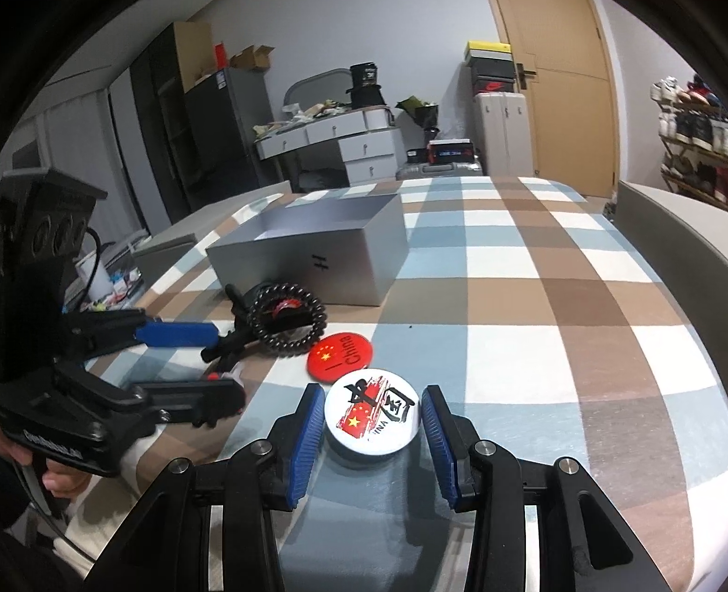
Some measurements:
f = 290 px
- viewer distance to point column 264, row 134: 1777 millimetres.
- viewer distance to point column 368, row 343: 180 millimetres.
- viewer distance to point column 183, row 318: 289 millimetres.
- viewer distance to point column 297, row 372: 179 millimetres.
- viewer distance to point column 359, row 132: 1565 millimetres.
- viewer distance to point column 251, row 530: 43 millimetres.
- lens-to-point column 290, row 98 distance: 1846 millimetres.
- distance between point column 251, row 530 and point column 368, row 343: 141 millimetres.
